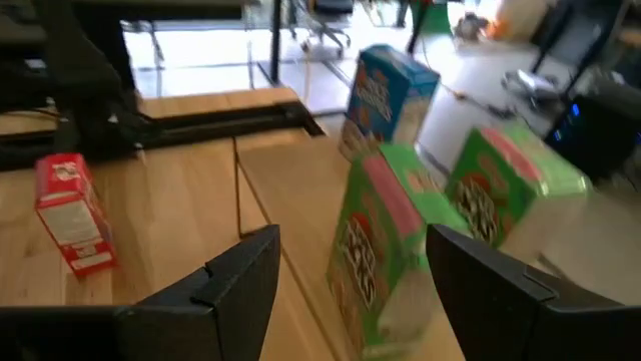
Q1. If we cropped this photo down to only its right half, would the red box at pixel (x=67, y=205) still be in it?
A1. No

Q2. Starting from the centre of the picture, which direction leads away from the red box at pixel (x=67, y=205), left or right?
A2. Right

Q3. If the green box at pixel (x=517, y=190) gets towed away from the middle of the image, which side goes last, right or left?
A3. Left

